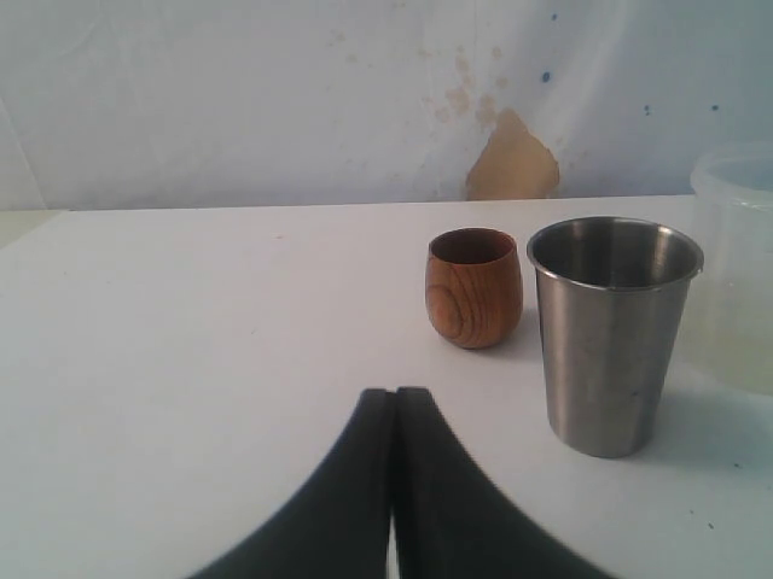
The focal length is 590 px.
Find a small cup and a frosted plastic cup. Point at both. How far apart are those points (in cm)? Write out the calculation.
Small cup: pixel (474, 290), depth ~ 40.2 cm
Frosted plastic cup: pixel (726, 338), depth ~ 37.8 cm
Difference across the image ~ 15.7 cm
Depth difference = 40.2 - 37.8 = 2.4 cm
Distance = sqrt(difference across the image**2 + depth difference**2) = sqrt(15.7**2 + 2.4**2) = 15.9 cm
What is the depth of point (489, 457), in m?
0.35
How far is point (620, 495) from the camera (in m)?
0.32
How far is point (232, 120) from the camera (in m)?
0.74
